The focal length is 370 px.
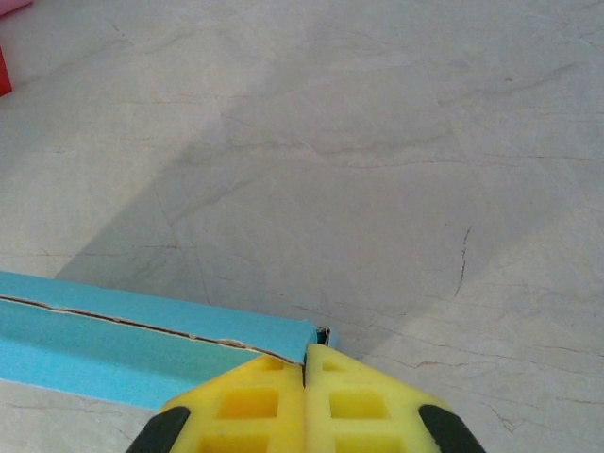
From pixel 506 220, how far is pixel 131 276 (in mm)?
246

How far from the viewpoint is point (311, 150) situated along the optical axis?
0.257 m

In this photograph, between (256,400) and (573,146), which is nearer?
(256,400)

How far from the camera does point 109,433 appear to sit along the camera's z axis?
0.742 ft

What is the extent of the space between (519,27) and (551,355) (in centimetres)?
22.2

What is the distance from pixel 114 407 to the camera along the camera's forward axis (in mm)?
230

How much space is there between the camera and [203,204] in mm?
257

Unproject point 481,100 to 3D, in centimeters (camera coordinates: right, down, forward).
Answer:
(12.6, -8.7, 25.1)

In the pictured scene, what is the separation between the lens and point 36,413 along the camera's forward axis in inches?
9.24

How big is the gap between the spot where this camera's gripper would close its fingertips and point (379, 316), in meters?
0.141

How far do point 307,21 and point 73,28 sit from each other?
0.659 ft

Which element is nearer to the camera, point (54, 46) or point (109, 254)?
point (109, 254)

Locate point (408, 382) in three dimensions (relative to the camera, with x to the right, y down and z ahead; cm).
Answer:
(6.4, 8.9, 21.3)

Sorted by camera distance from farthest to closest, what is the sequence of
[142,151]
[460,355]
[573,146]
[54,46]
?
[54,46]
[142,151]
[573,146]
[460,355]

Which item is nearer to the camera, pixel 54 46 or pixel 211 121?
pixel 211 121

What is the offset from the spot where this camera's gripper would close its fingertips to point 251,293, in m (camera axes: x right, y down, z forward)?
(-0.031, 0.007, 0.144)

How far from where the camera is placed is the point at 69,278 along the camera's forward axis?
256mm

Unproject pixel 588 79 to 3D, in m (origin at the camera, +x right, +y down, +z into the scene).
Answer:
(0.194, -0.099, 0.246)

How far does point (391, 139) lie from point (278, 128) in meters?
0.079

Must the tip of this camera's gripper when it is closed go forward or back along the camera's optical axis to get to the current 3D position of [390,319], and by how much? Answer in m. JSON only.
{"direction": "forward", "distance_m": 0.130}

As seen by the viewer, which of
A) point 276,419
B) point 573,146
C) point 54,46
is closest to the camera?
point 276,419

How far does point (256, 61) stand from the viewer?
0.281 m

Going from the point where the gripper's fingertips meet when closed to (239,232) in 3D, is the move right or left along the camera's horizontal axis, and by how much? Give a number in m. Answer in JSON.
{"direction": "left", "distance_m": 0.041}

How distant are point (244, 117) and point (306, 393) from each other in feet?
0.768

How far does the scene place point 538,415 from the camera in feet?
0.660

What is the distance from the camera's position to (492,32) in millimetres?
263

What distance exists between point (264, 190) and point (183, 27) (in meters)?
0.160
